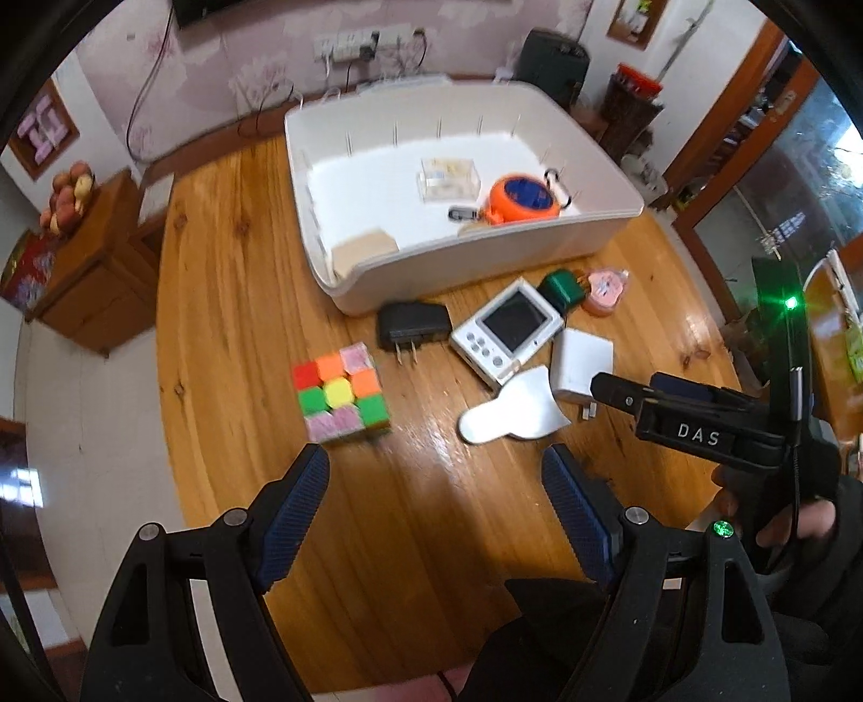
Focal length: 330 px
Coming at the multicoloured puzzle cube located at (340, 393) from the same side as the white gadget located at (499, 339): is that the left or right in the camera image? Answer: right
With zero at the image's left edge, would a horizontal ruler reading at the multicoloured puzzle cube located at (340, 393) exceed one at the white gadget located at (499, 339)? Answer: no
